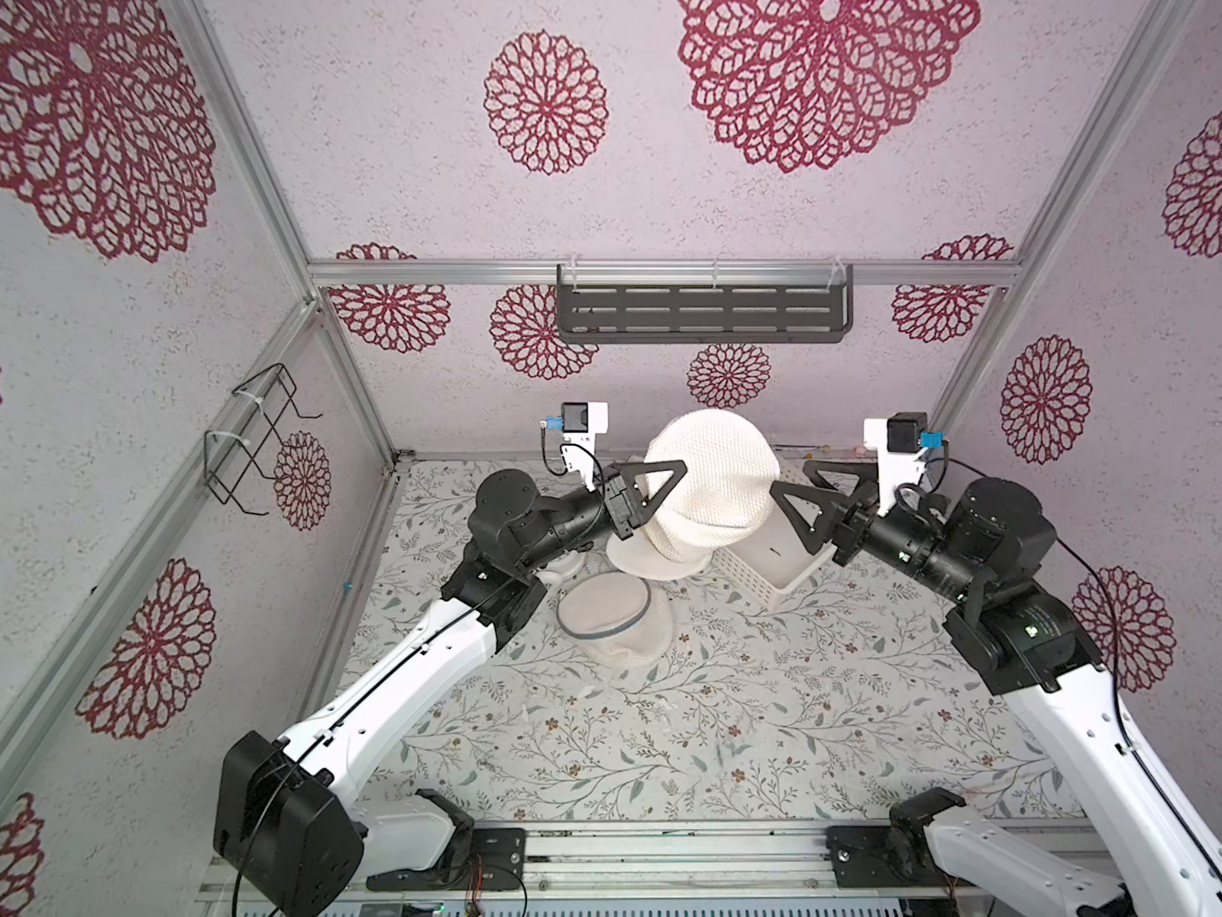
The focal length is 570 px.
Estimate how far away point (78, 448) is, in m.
0.574
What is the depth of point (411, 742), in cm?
85.4
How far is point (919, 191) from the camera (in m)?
0.879
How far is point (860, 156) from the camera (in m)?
0.841
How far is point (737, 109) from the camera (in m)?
0.794
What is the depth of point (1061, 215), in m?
0.862
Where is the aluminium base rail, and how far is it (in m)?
(740, 863), 0.764 m
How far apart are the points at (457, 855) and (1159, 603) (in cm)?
93.0
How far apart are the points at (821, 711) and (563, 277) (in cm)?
80.8
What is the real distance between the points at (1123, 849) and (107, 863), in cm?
95.1
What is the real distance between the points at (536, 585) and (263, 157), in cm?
76.3
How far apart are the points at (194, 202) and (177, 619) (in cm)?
52.8
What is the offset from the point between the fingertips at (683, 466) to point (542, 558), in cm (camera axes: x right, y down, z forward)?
-14.8, 9.8, -4.0
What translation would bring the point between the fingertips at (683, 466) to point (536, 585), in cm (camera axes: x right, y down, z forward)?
-15.0, 12.2, -6.4
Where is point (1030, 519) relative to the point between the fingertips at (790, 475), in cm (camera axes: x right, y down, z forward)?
14.0, 4.3, -16.7
